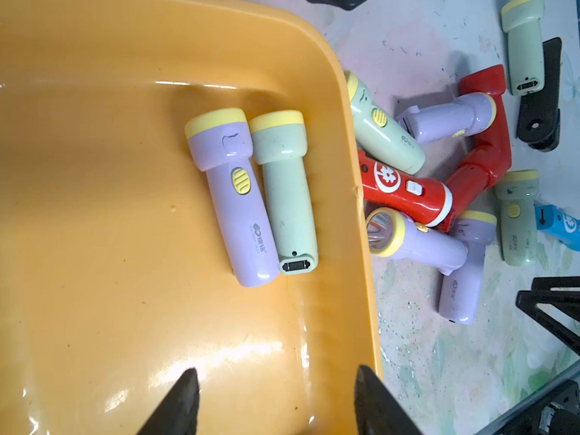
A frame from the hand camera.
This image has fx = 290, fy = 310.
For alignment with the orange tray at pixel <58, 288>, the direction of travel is left.
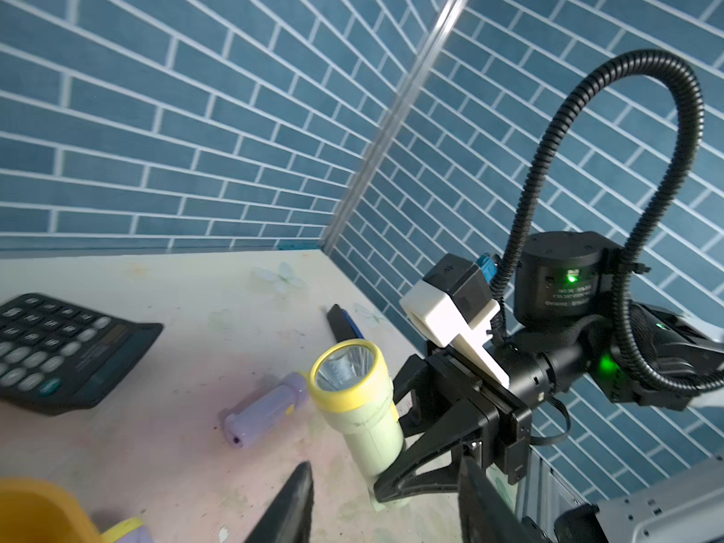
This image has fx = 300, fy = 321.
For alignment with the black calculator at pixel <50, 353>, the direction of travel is left.
